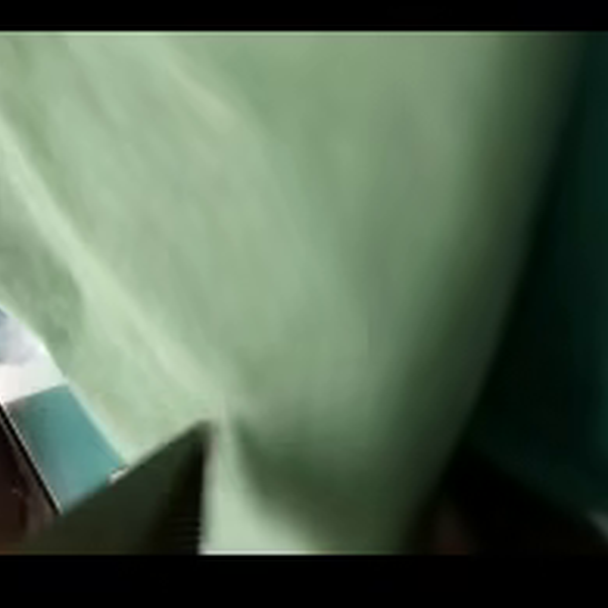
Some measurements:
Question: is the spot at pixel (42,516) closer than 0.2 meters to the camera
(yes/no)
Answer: No.

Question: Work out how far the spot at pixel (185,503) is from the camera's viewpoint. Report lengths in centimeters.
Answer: 13.9 centimeters.

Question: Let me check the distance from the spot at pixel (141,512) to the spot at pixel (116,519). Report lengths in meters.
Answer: 0.004 meters.

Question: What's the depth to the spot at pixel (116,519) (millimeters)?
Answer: 113 millimeters.

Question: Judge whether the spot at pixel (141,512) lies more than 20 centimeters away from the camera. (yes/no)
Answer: No.

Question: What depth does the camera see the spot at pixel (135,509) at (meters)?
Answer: 0.116 meters.

